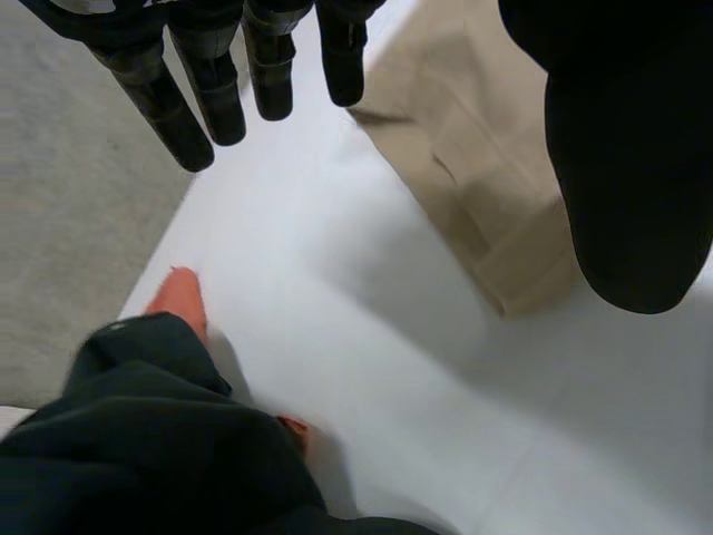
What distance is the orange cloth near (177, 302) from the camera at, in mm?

About 428 mm.

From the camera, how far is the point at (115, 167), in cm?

About 53.9 cm.

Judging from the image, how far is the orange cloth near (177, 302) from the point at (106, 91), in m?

About 0.278 m.

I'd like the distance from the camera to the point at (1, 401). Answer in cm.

About 58.0 cm.

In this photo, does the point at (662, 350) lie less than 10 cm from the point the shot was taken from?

No.

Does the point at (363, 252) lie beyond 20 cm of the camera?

Yes.

